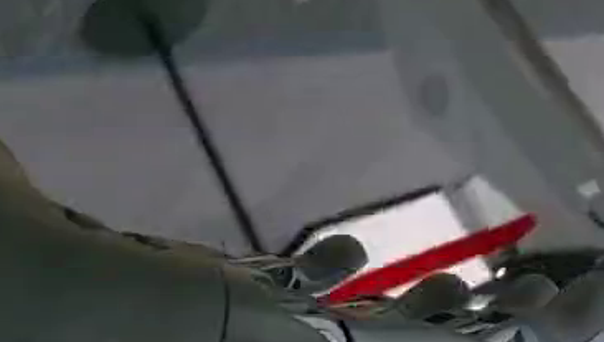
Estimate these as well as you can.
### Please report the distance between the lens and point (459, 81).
~1472 mm

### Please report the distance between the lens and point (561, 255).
~1338 mm

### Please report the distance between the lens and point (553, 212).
~1339 mm

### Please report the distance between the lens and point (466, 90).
~1459 mm

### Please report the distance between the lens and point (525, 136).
~1398 mm

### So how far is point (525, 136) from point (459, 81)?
~185 mm

